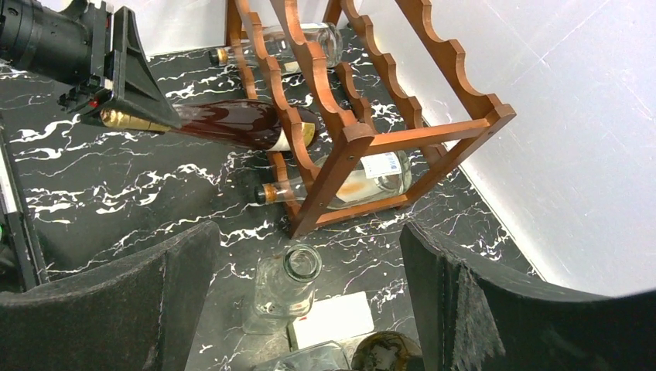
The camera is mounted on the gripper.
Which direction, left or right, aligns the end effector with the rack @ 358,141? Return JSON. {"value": "right"}
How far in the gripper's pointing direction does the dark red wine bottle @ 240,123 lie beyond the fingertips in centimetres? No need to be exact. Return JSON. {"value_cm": 26}
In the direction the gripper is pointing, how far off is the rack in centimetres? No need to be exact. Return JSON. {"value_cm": 14}
